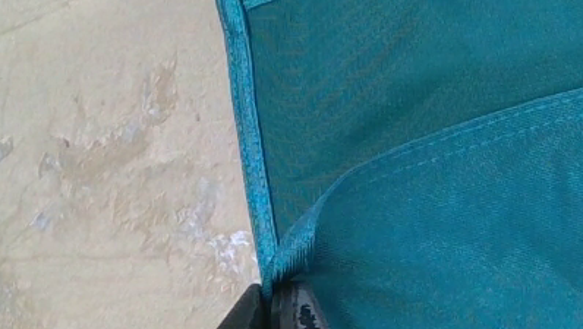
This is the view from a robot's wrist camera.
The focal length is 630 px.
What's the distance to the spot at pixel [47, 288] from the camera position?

About 0.250 meters.

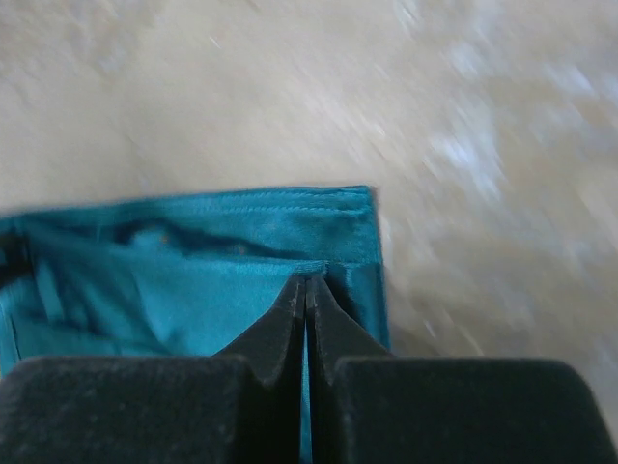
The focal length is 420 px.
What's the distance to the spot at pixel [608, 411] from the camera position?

About 0.118 meters.

